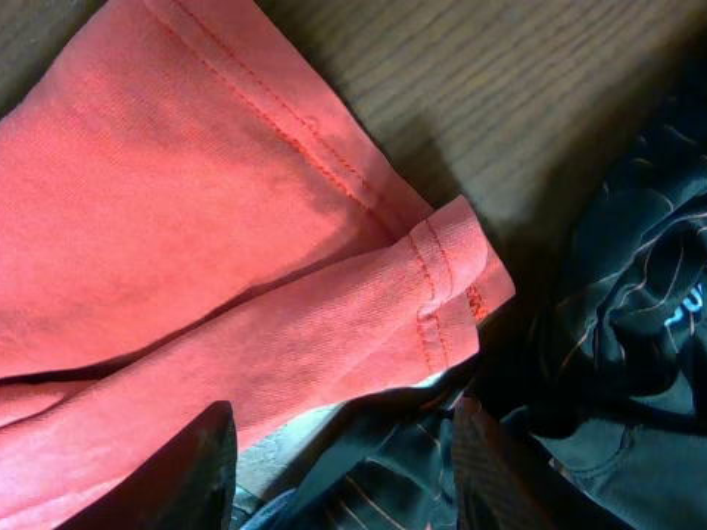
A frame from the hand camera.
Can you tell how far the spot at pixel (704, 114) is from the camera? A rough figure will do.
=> about 14 cm
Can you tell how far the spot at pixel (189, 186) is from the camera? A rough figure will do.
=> about 14 cm
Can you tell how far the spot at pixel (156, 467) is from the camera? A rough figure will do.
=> about 7 cm
